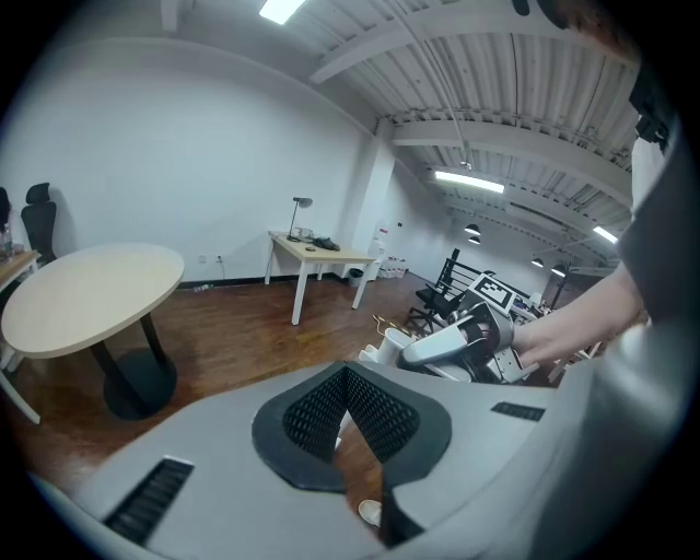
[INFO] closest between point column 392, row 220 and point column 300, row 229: Point column 300, row 229.
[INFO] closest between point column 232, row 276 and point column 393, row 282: Point column 232, row 276.
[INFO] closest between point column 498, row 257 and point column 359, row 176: Point column 359, row 176.
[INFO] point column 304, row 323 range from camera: 1.7 m.
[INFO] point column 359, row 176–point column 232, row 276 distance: 2.5 m.
